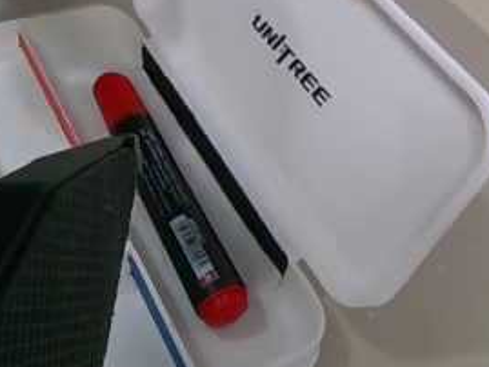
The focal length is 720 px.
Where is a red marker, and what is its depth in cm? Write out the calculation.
Location: (171, 198)
Endpoints: (147, 210), (188, 187)
Size in pixels = √((188 − 147)² + (210 − 187)²) = 47 px
Physical size ≈ 1.7 cm
Depth = focal length × physical size / size in pixels = 720 × 1.7 / 47 = 26.0 cm
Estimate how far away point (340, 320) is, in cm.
25.4
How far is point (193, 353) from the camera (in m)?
0.234
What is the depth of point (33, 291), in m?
0.067
